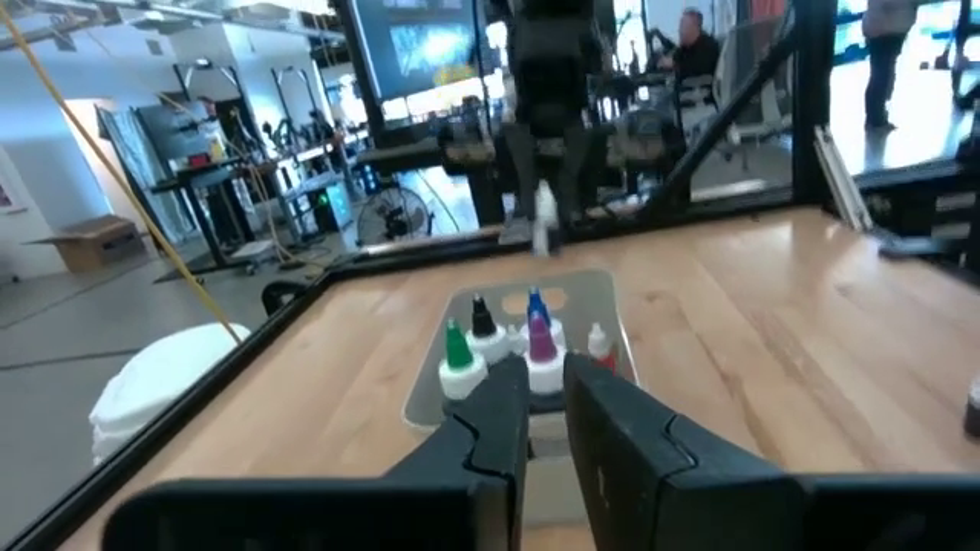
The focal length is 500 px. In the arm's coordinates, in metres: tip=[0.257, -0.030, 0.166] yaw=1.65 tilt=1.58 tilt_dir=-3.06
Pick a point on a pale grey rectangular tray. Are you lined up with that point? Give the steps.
Pale grey rectangular tray: at (579, 291)
Spot straight below the gripper: below the image
Gap right in the image ~ 0.044 m
Gap up in the image ~ 0.297 m
Image right, in the arm's axes = (cos(yaw), sin(yaw)) = (cos(1.65), sin(1.65)) = (-0.079, 0.997)
Image up, in the arm's axes = (-sin(yaw), cos(yaw)) = (-0.997, -0.079)
Move = gap right * image right + gap up * image up = 0.044 * (-0.079, 0.997) + 0.297 * (-0.997, -0.079) = (-0.300, 0.020) m
New position = tip + move = (0.257, -0.030) + (-0.300, 0.020) = (-0.043, -0.010) m
Length of the move = sqrt((-0.300)**2 + 0.020**2) = 0.301 m
Lined up (within 0.02 m)? 0.301 >= 0.02, so no
